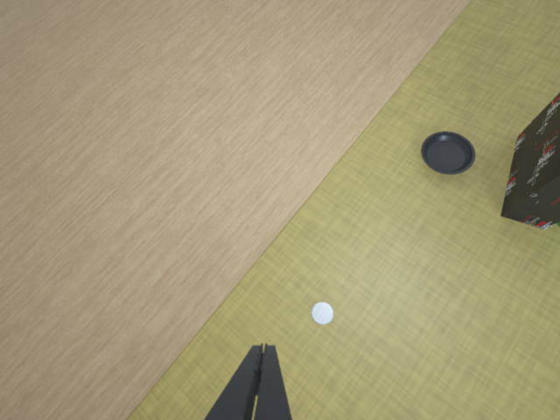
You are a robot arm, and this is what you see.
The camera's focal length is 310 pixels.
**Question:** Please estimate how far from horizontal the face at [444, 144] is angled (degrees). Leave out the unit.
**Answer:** 2

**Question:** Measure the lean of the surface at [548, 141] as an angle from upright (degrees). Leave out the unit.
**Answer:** 0

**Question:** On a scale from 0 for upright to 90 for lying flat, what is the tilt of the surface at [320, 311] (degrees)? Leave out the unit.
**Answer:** 90

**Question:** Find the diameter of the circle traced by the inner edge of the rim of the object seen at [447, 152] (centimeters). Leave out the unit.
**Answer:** 5.1

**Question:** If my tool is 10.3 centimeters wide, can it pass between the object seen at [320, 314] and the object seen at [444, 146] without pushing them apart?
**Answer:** Yep

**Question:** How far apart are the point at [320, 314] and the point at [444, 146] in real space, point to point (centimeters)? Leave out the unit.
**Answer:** 23.8

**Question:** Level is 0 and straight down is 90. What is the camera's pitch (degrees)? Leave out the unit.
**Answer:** 66

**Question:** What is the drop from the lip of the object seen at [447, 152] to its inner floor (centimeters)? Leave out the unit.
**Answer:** 0.7

